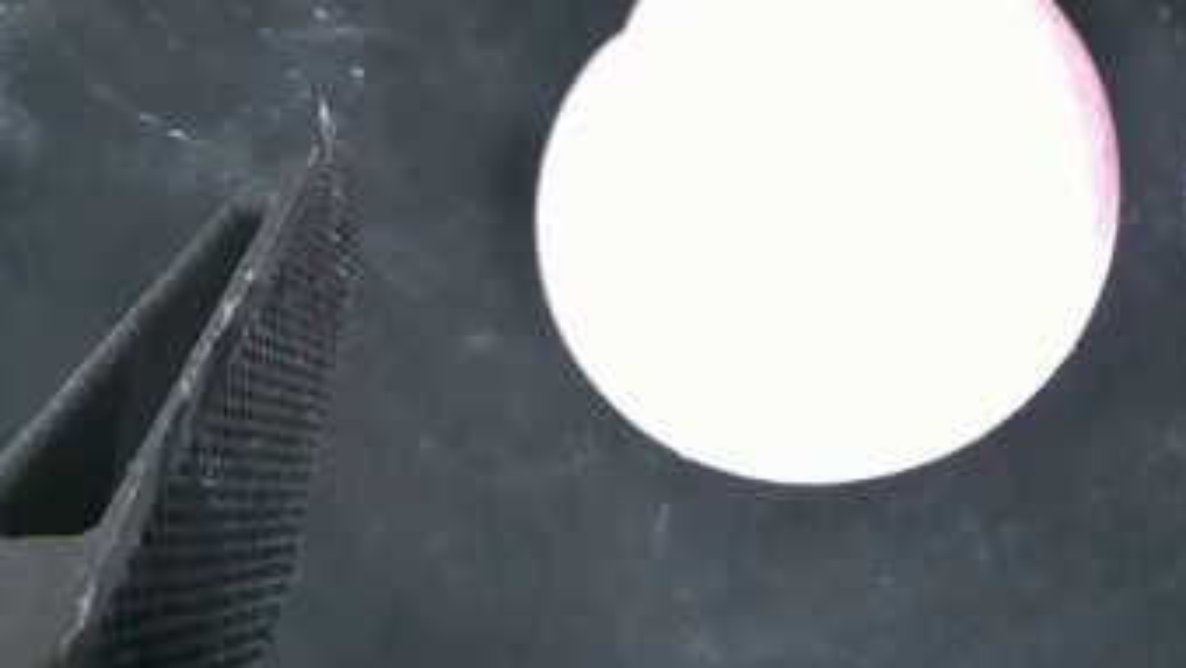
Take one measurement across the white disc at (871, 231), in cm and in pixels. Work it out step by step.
Real span ~ 6.2 cm
Opposite edges: (623, 32), (1048, 374)
Span in the image = sqrt((1048 - 623)**2 + (374 - 32)**2) = 546 px
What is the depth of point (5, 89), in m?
0.151
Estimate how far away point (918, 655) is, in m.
0.195
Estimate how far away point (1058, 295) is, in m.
0.123
